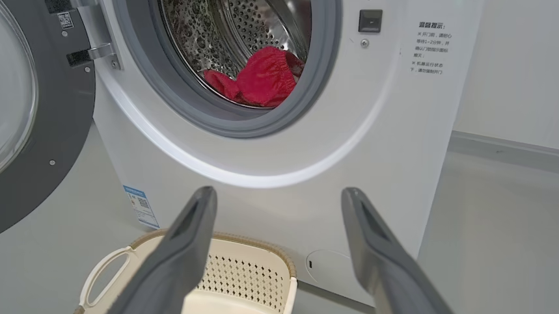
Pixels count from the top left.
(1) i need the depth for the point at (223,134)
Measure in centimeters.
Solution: I'd say 47.1 cm.
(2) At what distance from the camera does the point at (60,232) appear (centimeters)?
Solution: Close to 73.3 cm.
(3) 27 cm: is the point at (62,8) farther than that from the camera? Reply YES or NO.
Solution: YES
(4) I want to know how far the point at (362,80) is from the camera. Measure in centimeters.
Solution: Maybe 34.5 cm.
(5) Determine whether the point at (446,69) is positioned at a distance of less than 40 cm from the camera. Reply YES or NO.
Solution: YES
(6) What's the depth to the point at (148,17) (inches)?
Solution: Estimated at 18.3 in.
